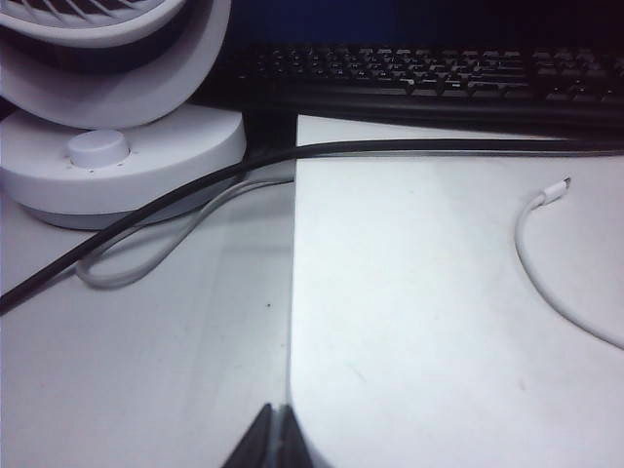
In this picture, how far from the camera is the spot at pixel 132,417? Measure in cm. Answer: 20.6 cm
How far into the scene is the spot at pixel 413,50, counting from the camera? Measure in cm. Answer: 43.0 cm
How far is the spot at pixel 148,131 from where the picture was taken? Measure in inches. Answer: 13.7 in
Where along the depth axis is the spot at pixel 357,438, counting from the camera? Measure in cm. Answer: 15.4 cm
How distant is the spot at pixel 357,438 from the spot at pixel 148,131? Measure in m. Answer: 0.286 m
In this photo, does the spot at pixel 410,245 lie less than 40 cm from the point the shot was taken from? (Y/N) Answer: Y
